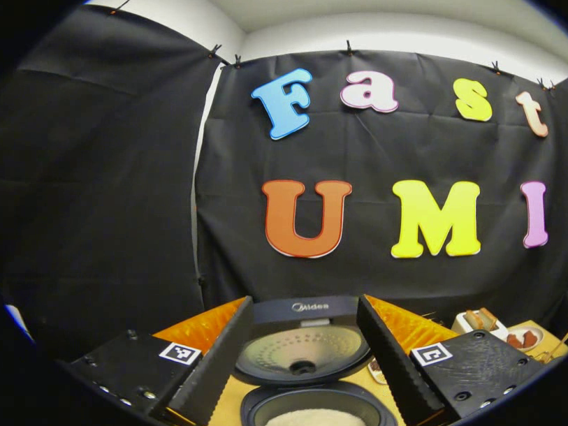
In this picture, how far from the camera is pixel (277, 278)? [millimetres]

Close to 741 mm.

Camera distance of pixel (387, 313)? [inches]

About 4.6 in.

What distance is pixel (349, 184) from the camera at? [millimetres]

I'd estimate 698 mm.

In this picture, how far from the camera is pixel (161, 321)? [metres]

Maybe 0.686 m.

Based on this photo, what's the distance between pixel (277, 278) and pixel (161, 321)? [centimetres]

52.7 cm

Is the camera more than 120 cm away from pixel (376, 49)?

no

